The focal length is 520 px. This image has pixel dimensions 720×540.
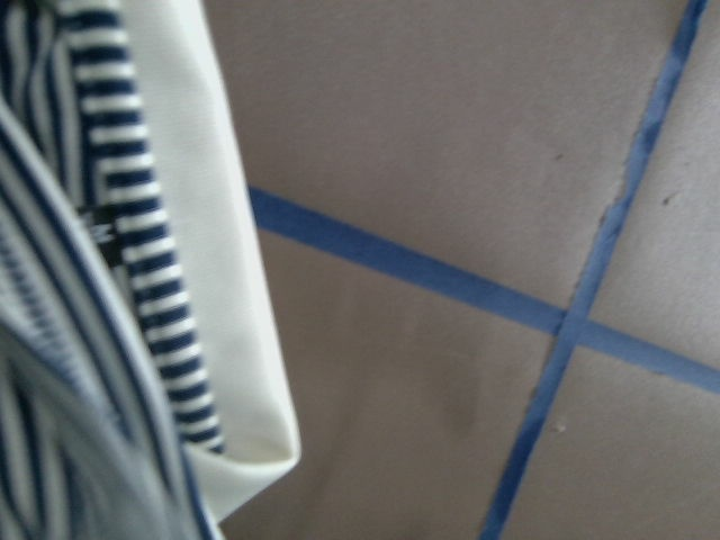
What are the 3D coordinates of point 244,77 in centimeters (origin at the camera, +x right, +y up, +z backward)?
(-3.1, 5.1, -13.8)

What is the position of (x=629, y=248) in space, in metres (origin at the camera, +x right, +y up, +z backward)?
(0.102, 0.008, -0.197)

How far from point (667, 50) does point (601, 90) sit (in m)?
0.034

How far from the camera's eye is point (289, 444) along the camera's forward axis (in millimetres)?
157

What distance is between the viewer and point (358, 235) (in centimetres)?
15.8

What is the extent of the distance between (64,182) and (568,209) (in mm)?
157

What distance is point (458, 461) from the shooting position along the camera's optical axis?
184mm

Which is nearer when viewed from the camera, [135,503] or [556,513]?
[135,503]

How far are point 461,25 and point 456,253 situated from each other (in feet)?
0.230

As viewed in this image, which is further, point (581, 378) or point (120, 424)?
point (581, 378)

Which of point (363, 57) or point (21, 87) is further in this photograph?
point (363, 57)

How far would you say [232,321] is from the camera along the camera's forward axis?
14.7 centimetres

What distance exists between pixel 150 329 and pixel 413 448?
94 mm

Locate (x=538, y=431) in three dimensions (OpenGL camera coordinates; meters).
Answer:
(0.067, -0.062, -0.196)

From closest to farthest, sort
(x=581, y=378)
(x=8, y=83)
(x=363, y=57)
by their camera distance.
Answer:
(x=8, y=83) → (x=363, y=57) → (x=581, y=378)

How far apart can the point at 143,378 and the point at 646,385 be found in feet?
0.626

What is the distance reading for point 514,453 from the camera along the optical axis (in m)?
0.193

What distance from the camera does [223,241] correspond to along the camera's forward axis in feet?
0.470

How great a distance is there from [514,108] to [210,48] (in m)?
0.095

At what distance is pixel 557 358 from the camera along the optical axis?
0.634ft

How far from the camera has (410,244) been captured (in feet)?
0.539

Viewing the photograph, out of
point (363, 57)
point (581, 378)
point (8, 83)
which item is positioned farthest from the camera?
point (581, 378)

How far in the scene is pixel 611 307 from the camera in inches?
7.82
